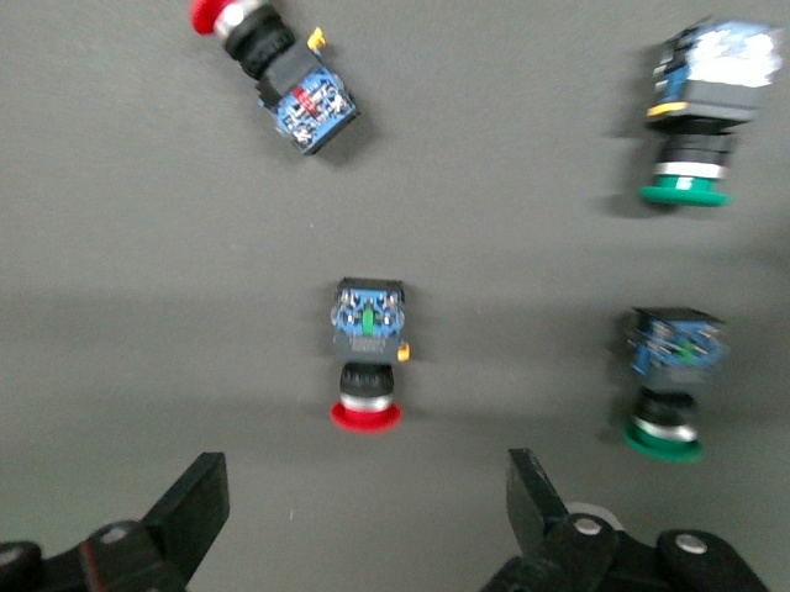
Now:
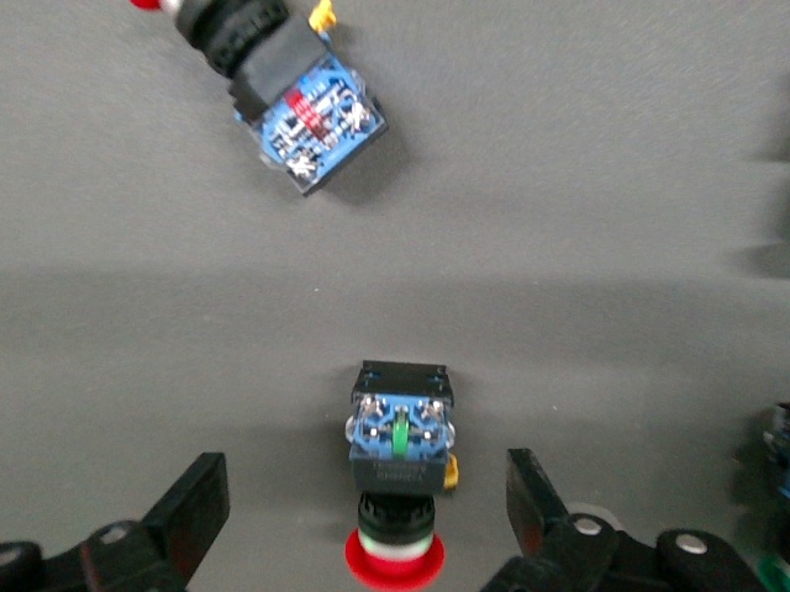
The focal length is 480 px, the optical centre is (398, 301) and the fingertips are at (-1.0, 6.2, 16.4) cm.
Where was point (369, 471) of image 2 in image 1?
[346, 345]
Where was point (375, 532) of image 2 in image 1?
[352, 390]
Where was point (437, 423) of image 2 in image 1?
[392, 311]
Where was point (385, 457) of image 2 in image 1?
[357, 335]
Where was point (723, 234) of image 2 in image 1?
[587, 187]
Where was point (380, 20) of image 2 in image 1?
[355, 41]
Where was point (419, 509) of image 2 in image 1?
[381, 374]
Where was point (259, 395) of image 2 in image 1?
[270, 303]
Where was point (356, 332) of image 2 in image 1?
[339, 255]
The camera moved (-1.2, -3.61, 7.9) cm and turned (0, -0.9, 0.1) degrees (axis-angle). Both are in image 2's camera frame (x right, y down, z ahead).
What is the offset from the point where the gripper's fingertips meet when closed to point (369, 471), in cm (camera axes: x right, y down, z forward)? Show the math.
Match in image 1: (346, 345)
Lens distortion: small
With the camera's turn undone = (346, 345) rotated by (0, 0.9, -0.1) degrees = (354, 345)
Disparity in y = 345 - 471 = -126 px
Pixels from centre = 345 - 301 = 44 px
Depth = (focal length × move down - pixels from centre × move ahead) / disparity = (480 × (-3.61) - 44 × 7.9) / (-126) = (-1732.8 - 347.6) / (-126) = -2080.4 / (-126) = 16.5 cm
Right of the camera = (x - centre x) × depth / focal length = (369 - 398) × 16.5 / 480 = -1.0 cm
Down from the camera = (y - centre y) × depth / focal length = (471 - 301) × 16.5 / 480 = 5.8 cm
Offset = (right, down, depth) - fingertips = (-1.0, 5.8, 16.5) - (-1.0, 6.2, 16.4) = (0.0, -0.4, 0.1) cm
Would the fingertips close on that exact spot? yes
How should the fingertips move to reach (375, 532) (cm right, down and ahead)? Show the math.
Match in image 1: (352, 390)
Lens distortion: small
With the camera's turn undone = (352, 390) rotated by (0, 0.9, -0.1) degrees = (360, 390)
Disparity in y = 390 - 532 = -142 px
Pixels from centre = 390 - 301 = 89 px
Depth = (focal length × move down - pixels from centre × move ahead) / disparity = (480 × (-3.61) - 89 × 7.9) / (-142) = (-1732.8 - 703.1) / (-142) = -2435.9 / (-142) = 17.2 cm
Right of the camera = (x - centre x) × depth / focal length = (375 - 398) × 17.2 / 480 = -0.8 cm
Down from the camera = (y - centre y) × depth / focal length = (532 - 301) × 17.2 / 480 = 8.3 cm
Offset = (right, down, depth) - fingertips = (-0.8, 8.3, 17.2) - (-1.0, 6.2, 16.4) = (0.2, 2.1, 0.8) cm
Would the fingertips close on that exact spot? no
